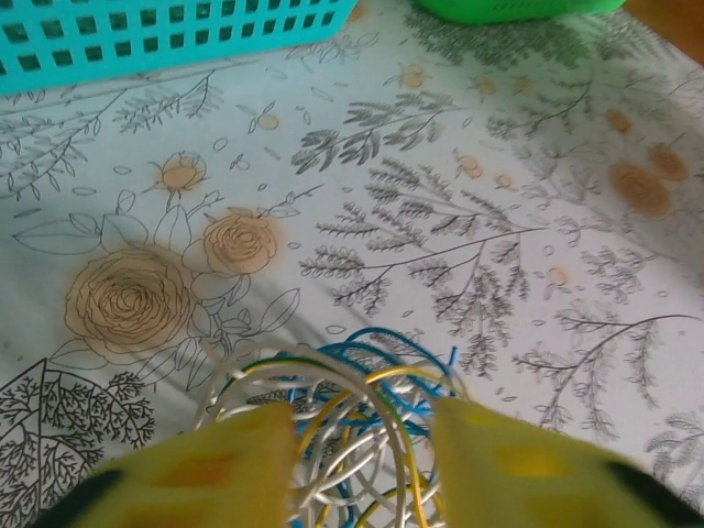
So is the teal basket @ (57,43) left of the fingers, or right of them? left
how much further forward from the fingertips to the teal basket @ (57,43) 0.099m
Which way in the onboard image, up or down, gets the tool pointing at the teal basket @ (57,43)? up
